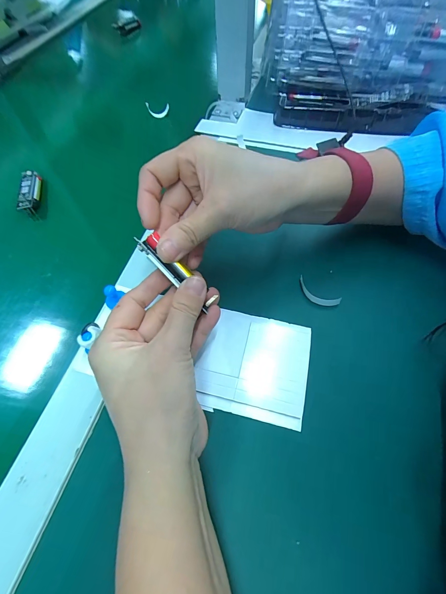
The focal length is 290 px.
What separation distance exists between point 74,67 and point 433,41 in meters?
0.798

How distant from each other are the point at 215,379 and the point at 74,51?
966mm

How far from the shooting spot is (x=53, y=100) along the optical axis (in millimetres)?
657

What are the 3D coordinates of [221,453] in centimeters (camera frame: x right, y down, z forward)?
(-0.1, 10.7, 19.5)

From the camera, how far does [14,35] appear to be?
22.32 inches

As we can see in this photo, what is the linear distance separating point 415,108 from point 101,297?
944 mm

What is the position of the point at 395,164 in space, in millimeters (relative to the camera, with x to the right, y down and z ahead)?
(131, -102, 220)

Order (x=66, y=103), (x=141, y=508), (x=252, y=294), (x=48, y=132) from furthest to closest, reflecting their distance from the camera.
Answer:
(x=66, y=103)
(x=48, y=132)
(x=252, y=294)
(x=141, y=508)

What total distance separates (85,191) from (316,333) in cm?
80.6

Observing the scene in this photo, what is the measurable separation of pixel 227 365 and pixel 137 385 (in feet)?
0.284

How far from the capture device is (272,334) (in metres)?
0.233

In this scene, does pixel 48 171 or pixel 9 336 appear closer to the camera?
pixel 48 171

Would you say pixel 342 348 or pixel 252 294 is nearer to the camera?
pixel 342 348

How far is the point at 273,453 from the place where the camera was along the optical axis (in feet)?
0.637

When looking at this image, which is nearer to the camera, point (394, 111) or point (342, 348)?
point (342, 348)

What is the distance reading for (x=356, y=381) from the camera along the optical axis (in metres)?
0.213

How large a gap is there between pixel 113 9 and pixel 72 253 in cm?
80.7

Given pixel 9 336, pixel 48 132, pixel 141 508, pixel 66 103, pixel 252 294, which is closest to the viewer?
pixel 141 508

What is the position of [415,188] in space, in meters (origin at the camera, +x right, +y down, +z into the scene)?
(0.149, -0.084, 0.223)

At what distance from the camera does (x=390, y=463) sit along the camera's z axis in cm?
18.7

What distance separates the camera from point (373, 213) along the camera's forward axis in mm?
244

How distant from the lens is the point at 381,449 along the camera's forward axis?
0.624ft

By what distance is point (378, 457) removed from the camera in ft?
0.618
